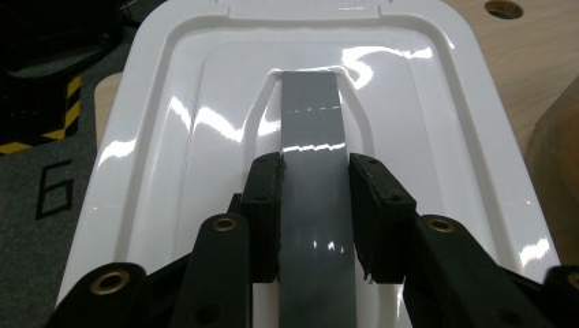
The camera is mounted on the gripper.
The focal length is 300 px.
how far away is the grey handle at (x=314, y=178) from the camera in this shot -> 9.6 centimetres.
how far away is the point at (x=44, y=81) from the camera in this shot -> 123.3 centimetres.
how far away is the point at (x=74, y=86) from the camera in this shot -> 128.4 centimetres.
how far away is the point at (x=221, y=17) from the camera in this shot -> 14.5 centimetres.
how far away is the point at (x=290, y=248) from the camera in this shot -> 8.7 centimetres.
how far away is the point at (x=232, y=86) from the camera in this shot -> 12.8 centimetres.
